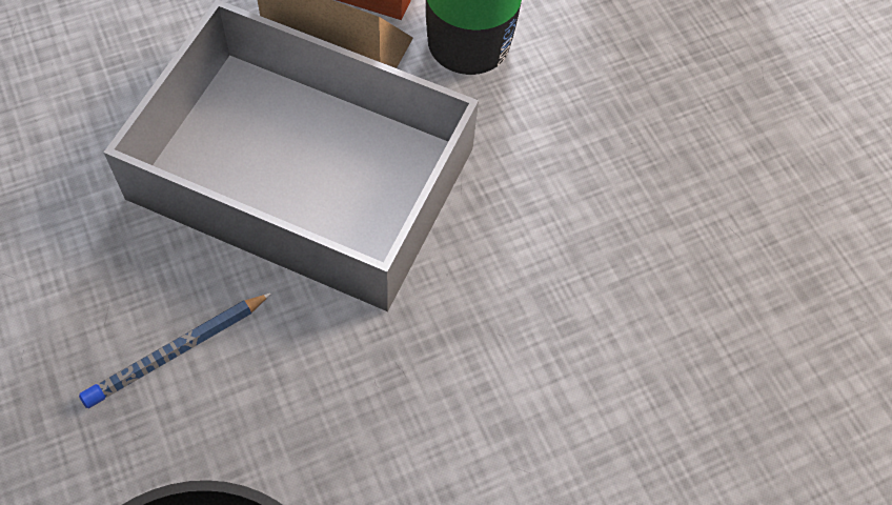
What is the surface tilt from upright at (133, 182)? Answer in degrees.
0°.
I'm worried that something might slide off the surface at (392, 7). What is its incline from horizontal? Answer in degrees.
90°.
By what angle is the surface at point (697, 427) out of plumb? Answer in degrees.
90°.
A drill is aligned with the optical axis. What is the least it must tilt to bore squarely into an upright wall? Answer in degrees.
62°.
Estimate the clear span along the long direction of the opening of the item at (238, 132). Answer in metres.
0.14 metres.
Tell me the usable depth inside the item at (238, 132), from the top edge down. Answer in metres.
0.04 metres.
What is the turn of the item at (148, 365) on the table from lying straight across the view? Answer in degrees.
35°.
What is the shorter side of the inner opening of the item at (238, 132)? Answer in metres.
0.10 metres.
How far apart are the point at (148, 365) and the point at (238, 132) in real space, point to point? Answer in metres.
0.14 metres.
